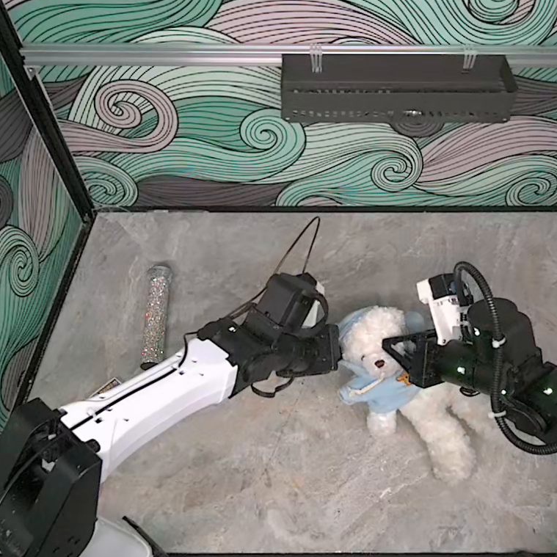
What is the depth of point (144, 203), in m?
1.267
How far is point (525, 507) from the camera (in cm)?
82.3
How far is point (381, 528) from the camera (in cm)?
80.4
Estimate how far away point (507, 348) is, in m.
0.585
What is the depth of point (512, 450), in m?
0.878
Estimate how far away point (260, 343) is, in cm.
61.1
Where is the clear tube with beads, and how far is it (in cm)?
(158, 277), 105.5 cm
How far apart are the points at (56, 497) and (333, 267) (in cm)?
76.8
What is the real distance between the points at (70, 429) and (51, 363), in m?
0.613
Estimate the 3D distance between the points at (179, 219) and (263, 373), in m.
0.681
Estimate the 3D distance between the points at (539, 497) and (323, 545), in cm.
34.6
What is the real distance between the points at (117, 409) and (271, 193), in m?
0.809
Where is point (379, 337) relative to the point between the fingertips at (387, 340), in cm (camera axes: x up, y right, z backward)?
0.7, -1.3, 1.3
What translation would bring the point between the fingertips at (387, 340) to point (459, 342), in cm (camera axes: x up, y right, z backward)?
1.3, 8.1, 9.1
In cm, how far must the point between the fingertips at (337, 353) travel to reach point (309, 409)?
14.9
